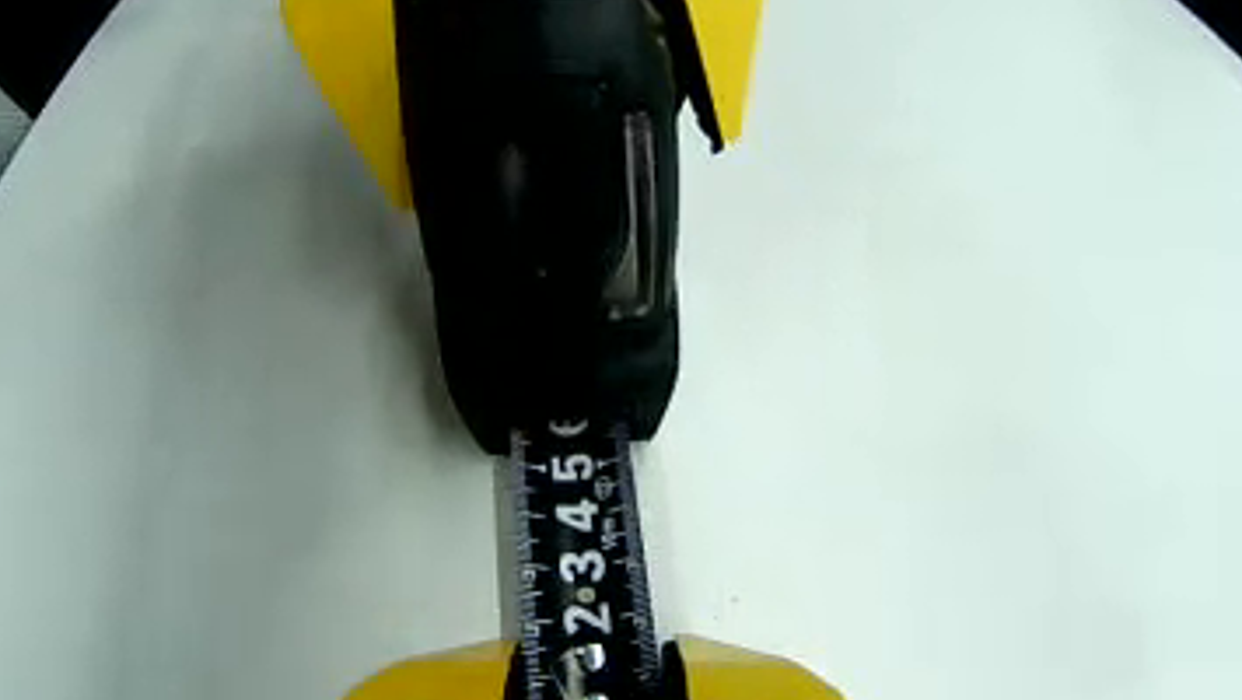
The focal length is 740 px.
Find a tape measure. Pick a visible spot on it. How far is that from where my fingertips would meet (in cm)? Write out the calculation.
Where the fingertips would meet: pixel (595, 635), depth ≈ 12.5 cm
Tape measure: pixel (582, 558), depth ≈ 12.3 cm
Ahead = object depth - fingertip depth = 12.3 - 12.5 = -0.2 cm
Right of the fingertips ≈ -0.2 cm
Down from the fingertips ≈ -1.7 cm
Total distance = √(ahead² + right² + down²) = √((-0.2)² + (-0.2)² + (-1.7)²) = 1.7 cm
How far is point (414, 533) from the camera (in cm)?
14.1
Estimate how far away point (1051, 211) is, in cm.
19.2
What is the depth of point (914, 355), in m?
0.163
